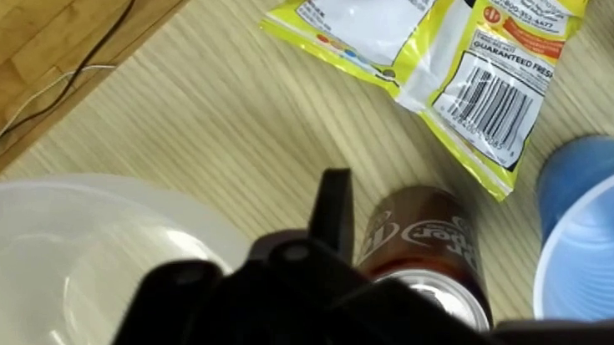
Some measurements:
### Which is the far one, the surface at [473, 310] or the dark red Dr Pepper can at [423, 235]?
dark red Dr Pepper can at [423, 235]

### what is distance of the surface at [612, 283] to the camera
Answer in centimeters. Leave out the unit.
26.2

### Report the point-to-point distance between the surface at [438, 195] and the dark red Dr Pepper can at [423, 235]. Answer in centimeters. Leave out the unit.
5.9

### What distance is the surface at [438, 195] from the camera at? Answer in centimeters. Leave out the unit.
29.3

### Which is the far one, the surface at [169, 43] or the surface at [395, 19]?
surface at [169, 43]

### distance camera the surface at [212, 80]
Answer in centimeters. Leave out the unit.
32.3

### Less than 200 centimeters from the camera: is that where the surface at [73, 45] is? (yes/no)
Yes.

